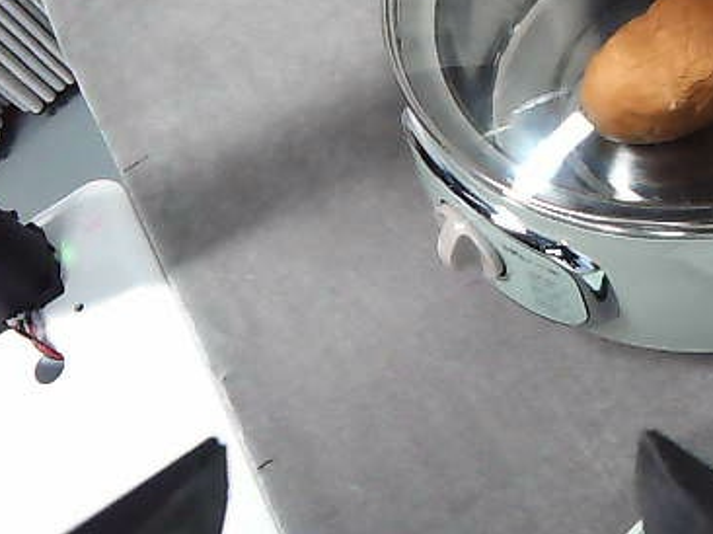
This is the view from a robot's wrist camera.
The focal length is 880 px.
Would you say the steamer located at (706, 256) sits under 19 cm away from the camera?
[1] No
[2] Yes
[1] No
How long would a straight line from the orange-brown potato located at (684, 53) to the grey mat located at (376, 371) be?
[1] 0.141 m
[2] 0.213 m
[2] 0.213 m
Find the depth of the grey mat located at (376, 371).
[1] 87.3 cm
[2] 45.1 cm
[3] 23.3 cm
[2] 45.1 cm
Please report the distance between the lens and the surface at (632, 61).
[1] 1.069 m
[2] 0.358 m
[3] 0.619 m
[2] 0.358 m
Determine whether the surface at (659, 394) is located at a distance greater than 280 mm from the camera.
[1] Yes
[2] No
[1] Yes
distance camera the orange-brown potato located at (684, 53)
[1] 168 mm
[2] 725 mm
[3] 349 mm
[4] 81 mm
[3] 349 mm
